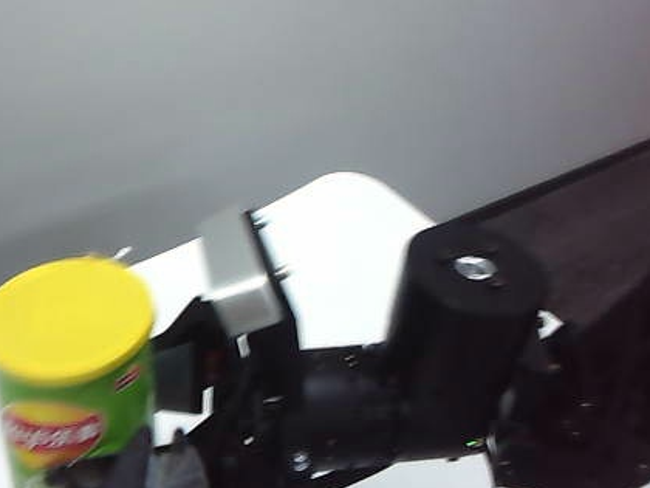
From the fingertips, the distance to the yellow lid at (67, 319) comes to 0.202 m.
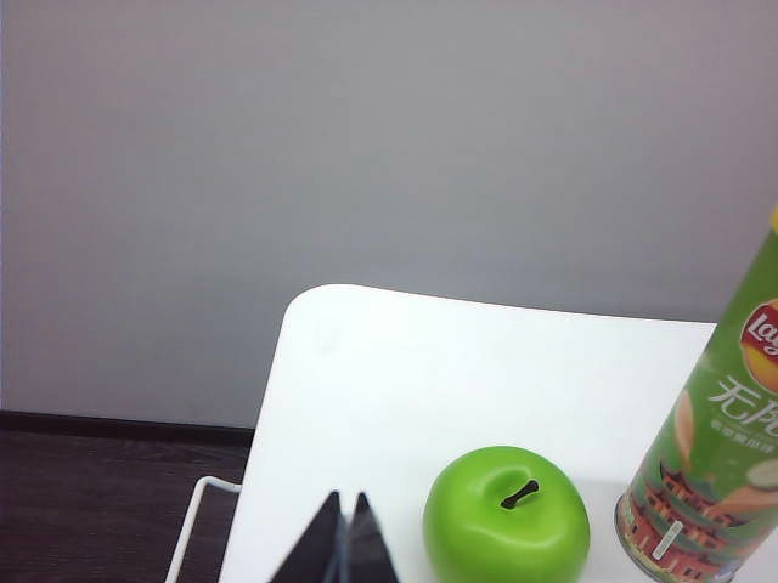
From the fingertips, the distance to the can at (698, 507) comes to 0.234 m.
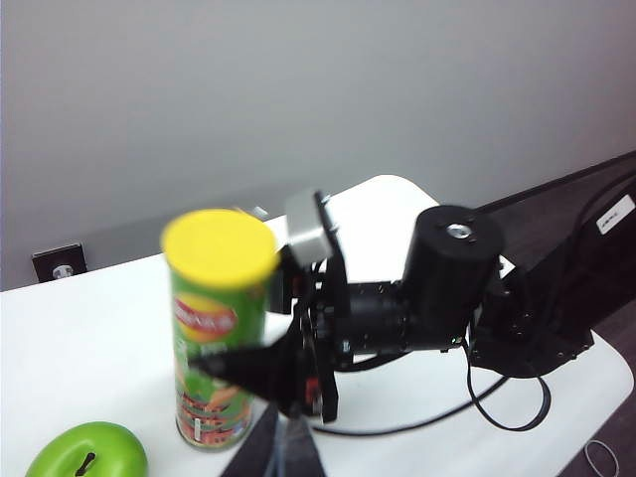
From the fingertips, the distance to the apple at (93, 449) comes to 0.291 m.
